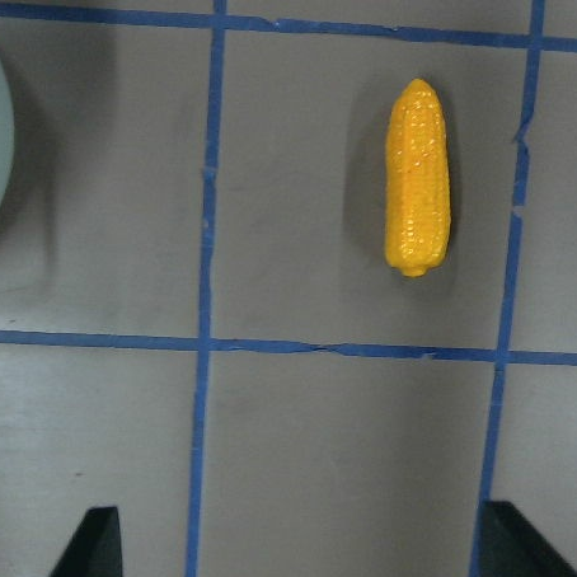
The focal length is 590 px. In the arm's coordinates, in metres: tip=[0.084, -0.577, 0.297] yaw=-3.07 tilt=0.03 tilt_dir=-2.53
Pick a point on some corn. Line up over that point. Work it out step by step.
Corn: at (417, 229)
Spot straight below the gripper: (257, 351)
Gap right in the picture ≈ 0.111 m
Gap up in the picture ≈ 0.090 m
Picture right, in the arm's axes = (cos(yaw), sin(yaw)) = (cos(-3.07), sin(-3.07)) = (-0.997, -0.072)
Picture up, in the arm's axes = (-sin(yaw), cos(yaw)) = (0.072, -0.997)
Move = gap right * picture right + gap up * picture up = 0.111 * (-0.997, -0.072) + 0.090 * (0.072, -0.997) = (-0.104, -0.098) m
Target = tip + move = (0.084, -0.577) + (-0.104, -0.098) = (-0.020, -0.675) m
Distance to move = sqrt((-0.104)^2 + (-0.098)^2) = 0.143 m
Lined up to begin with (within 0.02 m)? 0.143 >= 0.02, so no
